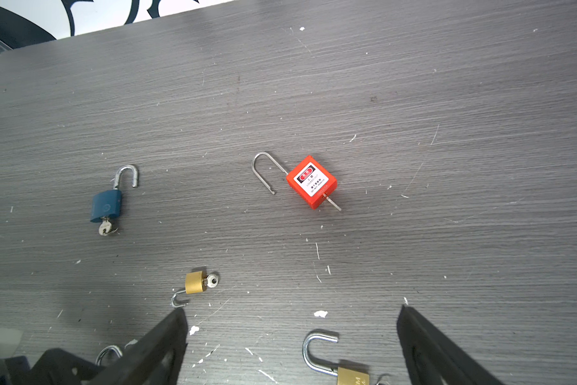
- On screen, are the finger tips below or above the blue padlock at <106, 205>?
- In the picture, the finger tips are below the blue padlock at <106, 205>.
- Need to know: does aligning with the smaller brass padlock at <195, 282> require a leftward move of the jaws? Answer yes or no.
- yes
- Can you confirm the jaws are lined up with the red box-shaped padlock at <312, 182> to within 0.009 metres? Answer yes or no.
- no
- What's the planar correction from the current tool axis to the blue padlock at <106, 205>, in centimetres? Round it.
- Move the gripper 25 centimetres to the left and 5 centimetres down.
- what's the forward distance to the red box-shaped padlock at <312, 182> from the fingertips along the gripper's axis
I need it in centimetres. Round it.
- 16 centimetres in the pointing direction.
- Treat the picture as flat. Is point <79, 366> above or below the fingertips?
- Point <79, 366> appears below the fingertips in the picture.
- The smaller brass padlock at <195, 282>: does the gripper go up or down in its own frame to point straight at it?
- It's down.
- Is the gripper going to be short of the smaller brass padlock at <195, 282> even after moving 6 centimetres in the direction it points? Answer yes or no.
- yes
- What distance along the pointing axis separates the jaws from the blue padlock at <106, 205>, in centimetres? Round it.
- 19 centimetres in the pointing direction.
